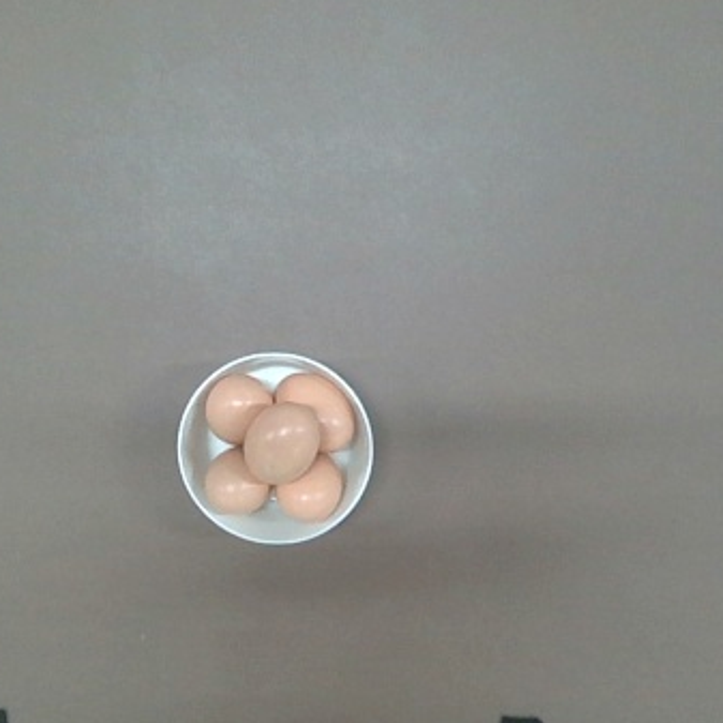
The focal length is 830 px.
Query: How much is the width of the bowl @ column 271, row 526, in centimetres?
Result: 12.3 cm.
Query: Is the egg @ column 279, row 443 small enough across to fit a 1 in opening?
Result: No.
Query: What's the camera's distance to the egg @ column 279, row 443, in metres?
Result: 0.509 m.
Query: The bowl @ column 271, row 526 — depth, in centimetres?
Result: 52.9 cm.
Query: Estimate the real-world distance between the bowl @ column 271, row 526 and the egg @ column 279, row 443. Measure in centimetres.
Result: 5.7 cm.
